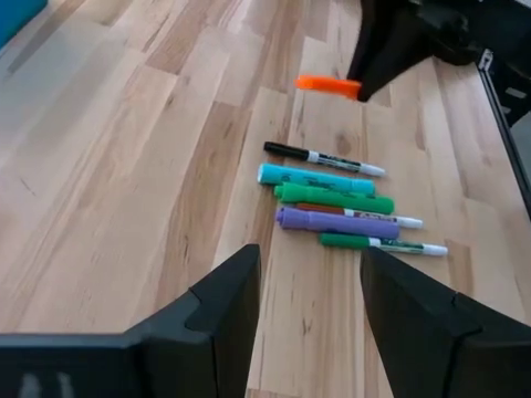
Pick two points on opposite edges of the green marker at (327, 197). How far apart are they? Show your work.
Real span ~ 12.3 cm
Opposite edges: (274, 191), (393, 205)
Span in the image = sqrt((393 - 274)**2 + (205 - 191)**2) = 120 px
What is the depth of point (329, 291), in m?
0.305
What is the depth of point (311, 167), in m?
0.379
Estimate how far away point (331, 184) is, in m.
0.354
